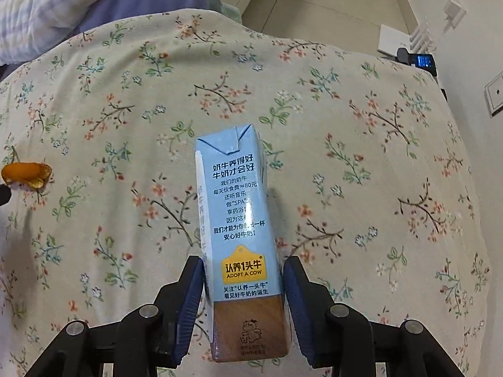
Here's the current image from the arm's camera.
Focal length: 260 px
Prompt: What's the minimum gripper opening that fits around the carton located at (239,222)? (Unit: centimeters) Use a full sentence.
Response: To fit around the carton located at (239,222), the fingers should spread 3.4 cm.

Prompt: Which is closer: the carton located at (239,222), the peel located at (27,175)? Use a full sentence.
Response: Of the carton located at (239,222) and the peel located at (27,175), the lower depth value goes to the carton.

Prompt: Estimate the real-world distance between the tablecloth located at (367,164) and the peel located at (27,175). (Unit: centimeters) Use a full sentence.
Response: A straight line from the tablecloth located at (367,164) to the peel located at (27,175) would be 31.7 cm long.

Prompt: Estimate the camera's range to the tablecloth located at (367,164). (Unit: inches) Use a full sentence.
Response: Looking through the camera, the tablecloth located at (367,164) is about 8.0 in away.

